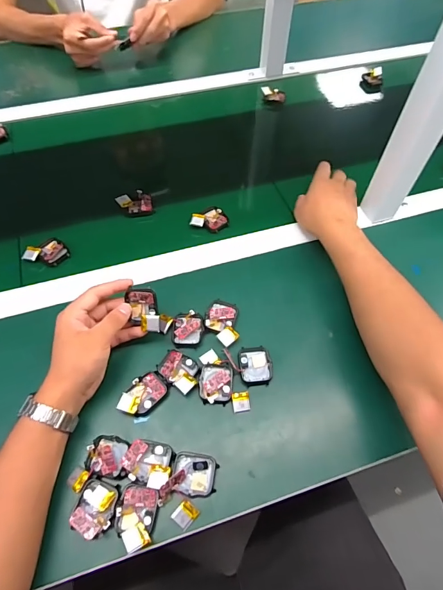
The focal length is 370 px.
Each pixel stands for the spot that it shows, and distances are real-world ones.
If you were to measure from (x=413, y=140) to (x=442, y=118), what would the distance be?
1.47 inches

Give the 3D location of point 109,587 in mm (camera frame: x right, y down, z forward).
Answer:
(-159, 417, 523)

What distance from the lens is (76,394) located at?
1.217 ft

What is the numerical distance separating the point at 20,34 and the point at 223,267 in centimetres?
74.1

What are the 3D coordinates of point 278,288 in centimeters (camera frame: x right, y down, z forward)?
(8.1, -0.9, 51.6)

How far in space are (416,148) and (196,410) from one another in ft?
1.37

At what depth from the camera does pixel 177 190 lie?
1252mm

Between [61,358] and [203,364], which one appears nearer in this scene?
[61,358]

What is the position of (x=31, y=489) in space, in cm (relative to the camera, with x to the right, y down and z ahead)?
(-17.3, 17.8, 33.6)

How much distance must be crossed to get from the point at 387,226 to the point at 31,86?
29.36 inches

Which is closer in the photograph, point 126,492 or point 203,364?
point 126,492

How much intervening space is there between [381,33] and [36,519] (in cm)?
268.8

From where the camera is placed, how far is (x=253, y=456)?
393 mm

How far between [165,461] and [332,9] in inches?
100.39

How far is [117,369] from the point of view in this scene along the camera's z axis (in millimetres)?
432

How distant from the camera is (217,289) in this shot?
509 mm

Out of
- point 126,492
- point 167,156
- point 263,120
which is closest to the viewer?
point 126,492

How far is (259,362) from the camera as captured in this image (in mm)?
441

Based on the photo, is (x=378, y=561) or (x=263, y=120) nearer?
(x=378, y=561)

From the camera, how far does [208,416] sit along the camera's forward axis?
41.4cm

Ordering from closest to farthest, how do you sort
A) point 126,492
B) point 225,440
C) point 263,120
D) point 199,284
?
1. point 126,492
2. point 225,440
3. point 199,284
4. point 263,120

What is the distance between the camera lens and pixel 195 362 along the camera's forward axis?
1.432ft

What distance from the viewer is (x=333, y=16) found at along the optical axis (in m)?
2.10
